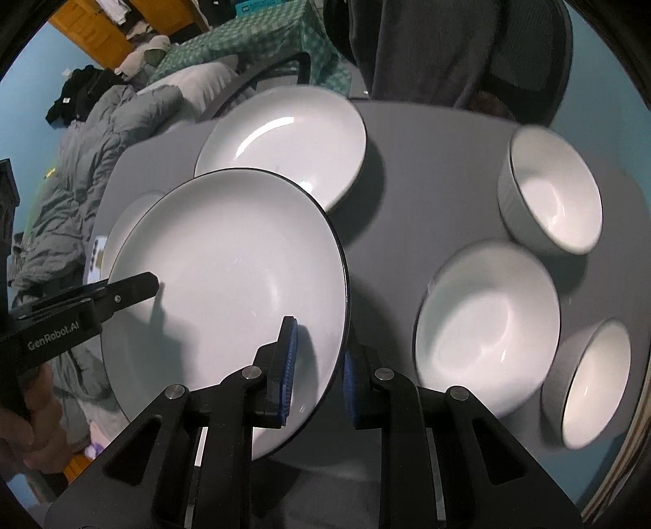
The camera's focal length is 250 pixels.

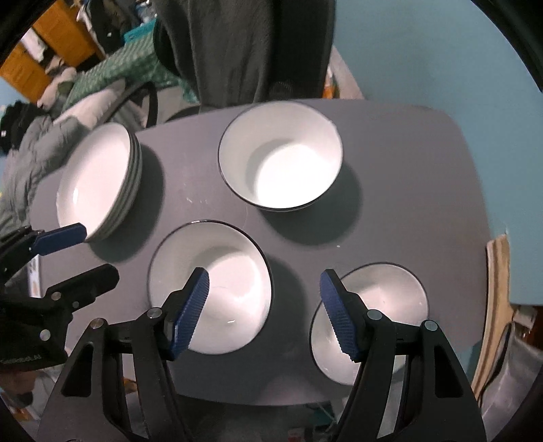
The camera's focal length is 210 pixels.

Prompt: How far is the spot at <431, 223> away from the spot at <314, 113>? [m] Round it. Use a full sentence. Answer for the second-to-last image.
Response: The vector from the spot at <431, 223> to the spot at <314, 113> has a length of 0.15 m.

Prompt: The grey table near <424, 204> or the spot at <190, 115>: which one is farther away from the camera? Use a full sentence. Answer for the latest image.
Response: Out of the grey table near <424, 204> and the spot at <190, 115>, the one further from the camera is the spot at <190, 115>.

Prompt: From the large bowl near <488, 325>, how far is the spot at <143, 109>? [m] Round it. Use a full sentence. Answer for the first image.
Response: The distance separating the large bowl near <488, 325> and the spot at <143, 109> is roughly 0.96 m.

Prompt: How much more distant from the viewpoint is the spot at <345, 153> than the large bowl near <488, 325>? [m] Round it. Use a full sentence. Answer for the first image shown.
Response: Taking the large bowl near <488, 325> as the reference, the spot at <345, 153> is farther away by 0.04 m.

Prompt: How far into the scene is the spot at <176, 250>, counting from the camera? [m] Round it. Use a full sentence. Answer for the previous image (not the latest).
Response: The camera depth at the spot at <176, 250> is 0.15 m.

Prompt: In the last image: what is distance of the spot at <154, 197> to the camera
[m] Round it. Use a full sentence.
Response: Judging by eye, the spot at <154, 197> is 0.23 m from the camera.

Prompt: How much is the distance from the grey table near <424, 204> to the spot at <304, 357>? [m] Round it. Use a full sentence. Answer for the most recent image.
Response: Going straight from the grey table near <424, 204> to the spot at <304, 357> covers 0.22 m.

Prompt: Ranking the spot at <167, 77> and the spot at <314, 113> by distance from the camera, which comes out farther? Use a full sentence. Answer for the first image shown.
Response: When the spot at <167, 77> and the spot at <314, 113> are compared by camera distance, the farther is the spot at <167, 77>.

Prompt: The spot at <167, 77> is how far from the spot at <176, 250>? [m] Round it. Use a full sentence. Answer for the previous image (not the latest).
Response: Measured point to point, the spot at <176, 250> and the spot at <167, 77> are 1.19 m apart.

